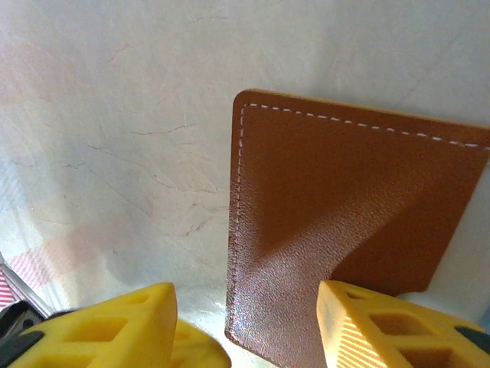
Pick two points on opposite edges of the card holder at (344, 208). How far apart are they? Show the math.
True size ≈ 6.7 cm
Edge pixels: (229, 222), (441, 257)
Size in the image = √((441 − 229)² + (257 − 222)²) = 215 px
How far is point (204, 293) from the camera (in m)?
0.146
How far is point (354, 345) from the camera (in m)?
0.066
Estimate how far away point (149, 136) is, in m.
0.128
